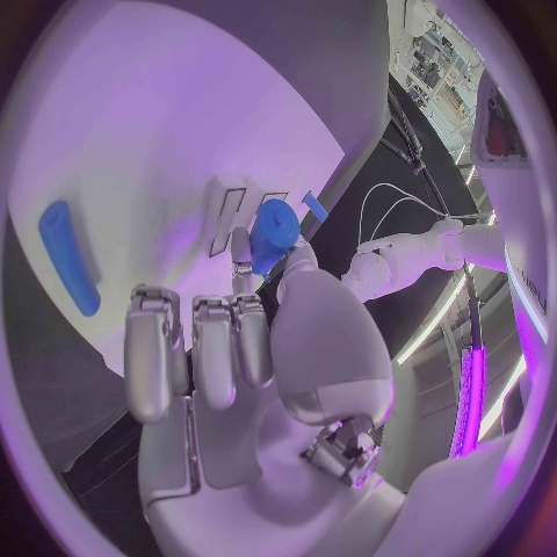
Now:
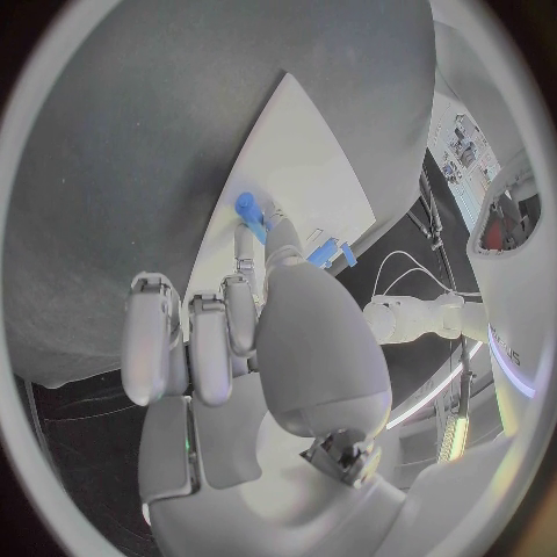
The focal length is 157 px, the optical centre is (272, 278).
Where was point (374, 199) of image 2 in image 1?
[333, 118]
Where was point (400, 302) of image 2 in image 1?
[392, 243]
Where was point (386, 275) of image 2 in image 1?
[371, 215]
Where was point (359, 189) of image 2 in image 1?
[298, 101]
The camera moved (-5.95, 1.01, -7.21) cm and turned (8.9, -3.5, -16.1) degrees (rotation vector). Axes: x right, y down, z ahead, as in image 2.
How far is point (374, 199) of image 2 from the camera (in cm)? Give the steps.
Same point in image 1: (333, 118)
Lens distortion: too large to triangulate
Depth: about 22.1 cm
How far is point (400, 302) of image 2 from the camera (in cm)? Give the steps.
Same point in image 1: (392, 243)
Lens distortion: too large to triangulate
Depth: about 35.1 cm
